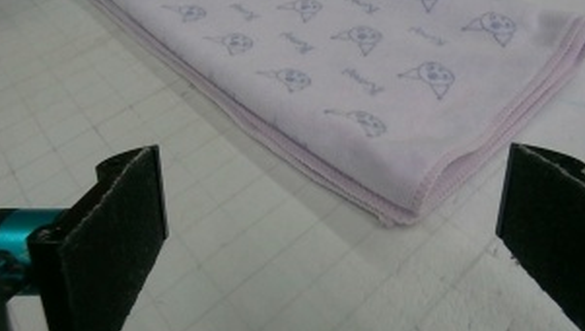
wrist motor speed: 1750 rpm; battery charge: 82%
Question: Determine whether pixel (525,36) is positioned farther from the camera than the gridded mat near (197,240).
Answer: Yes.

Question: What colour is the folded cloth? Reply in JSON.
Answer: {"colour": "pale pink"}

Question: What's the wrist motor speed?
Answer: 1750 rpm

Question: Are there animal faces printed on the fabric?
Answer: Yes, there are.

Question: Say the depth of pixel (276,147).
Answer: 22 centimetres.

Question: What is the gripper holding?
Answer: The gripper isn't holding anything.

